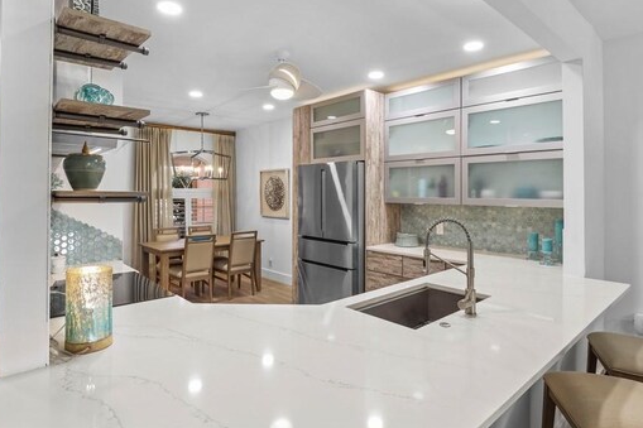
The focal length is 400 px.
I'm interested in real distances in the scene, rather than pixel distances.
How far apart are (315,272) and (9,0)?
3.71 m

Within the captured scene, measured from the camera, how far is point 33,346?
3.54 ft

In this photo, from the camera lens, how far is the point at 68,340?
118cm

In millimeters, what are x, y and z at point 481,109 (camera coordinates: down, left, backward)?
(-898, -1370, -3304)

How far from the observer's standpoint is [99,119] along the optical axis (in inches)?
50.2

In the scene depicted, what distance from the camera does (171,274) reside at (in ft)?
16.1

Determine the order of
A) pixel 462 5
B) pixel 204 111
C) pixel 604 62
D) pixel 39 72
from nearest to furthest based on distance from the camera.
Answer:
pixel 39 72
pixel 462 5
pixel 604 62
pixel 204 111

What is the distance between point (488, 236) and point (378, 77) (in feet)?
5.90

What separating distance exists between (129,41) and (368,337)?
125 centimetres

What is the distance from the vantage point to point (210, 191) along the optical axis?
6.80m

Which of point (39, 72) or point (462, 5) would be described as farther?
point (462, 5)

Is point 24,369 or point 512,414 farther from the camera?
point 512,414

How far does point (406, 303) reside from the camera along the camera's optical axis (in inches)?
81.1

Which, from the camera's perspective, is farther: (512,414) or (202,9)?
(202,9)

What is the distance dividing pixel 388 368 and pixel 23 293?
0.98 metres

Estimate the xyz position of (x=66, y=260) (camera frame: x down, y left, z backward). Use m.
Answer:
(0.26, 1.46, -2.31)

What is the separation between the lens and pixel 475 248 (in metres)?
3.71

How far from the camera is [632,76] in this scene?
2.54 metres

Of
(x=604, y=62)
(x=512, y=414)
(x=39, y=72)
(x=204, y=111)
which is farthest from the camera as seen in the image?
(x=204, y=111)

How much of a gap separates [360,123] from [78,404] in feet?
11.5

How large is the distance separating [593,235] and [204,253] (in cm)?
391

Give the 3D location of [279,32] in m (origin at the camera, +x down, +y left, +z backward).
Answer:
(-1.21, 0.28, -2.58)

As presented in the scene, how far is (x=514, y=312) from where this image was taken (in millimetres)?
1681
